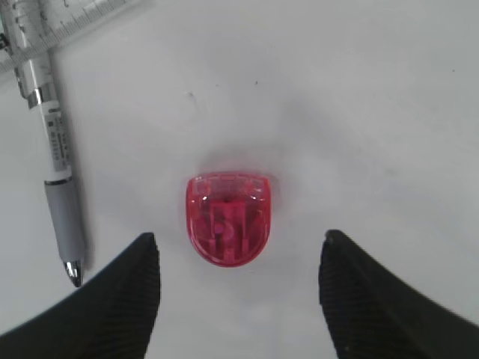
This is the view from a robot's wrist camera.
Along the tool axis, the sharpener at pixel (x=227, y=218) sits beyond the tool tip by 3 centimetres.
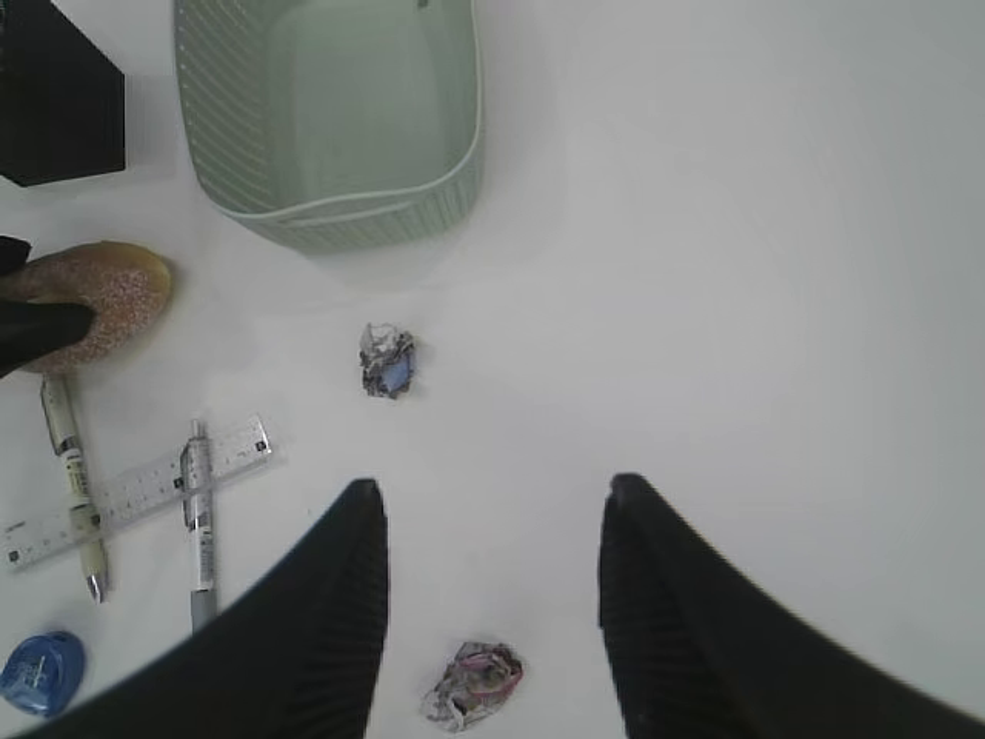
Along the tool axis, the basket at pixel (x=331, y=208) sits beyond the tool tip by 27 centimetres.
